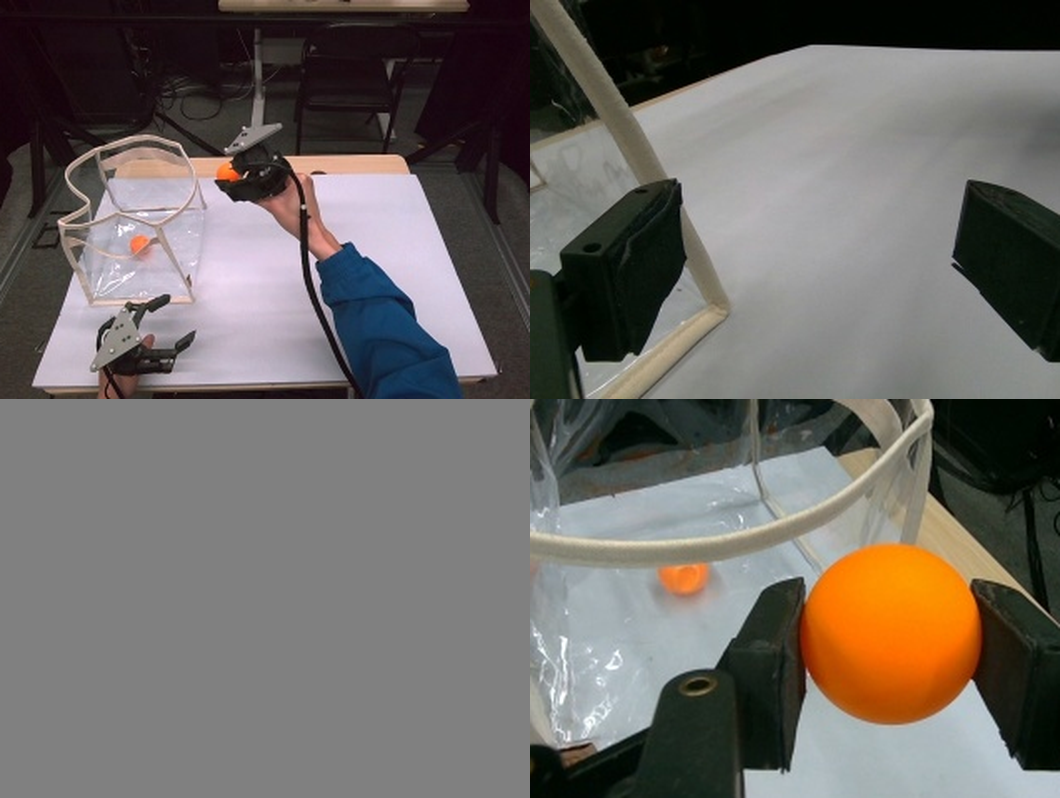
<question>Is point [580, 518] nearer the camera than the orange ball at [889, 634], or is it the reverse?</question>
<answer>The orange ball at [889, 634].</answer>
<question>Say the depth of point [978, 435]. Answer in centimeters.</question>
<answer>I'd say 142.9 centimetres.</answer>
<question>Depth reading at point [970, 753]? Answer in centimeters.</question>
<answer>Estimated at 31.4 centimetres.</answer>
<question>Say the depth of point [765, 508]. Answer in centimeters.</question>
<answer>Roughly 45.3 centimetres from the viewpoint.</answer>
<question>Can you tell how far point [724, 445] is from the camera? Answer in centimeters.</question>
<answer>It's about 42.4 centimetres away.</answer>
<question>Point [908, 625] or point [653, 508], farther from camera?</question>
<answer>Point [653, 508] is further.</answer>
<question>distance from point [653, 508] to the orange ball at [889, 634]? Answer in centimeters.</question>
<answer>The distance is about 41.0 centimetres.</answer>
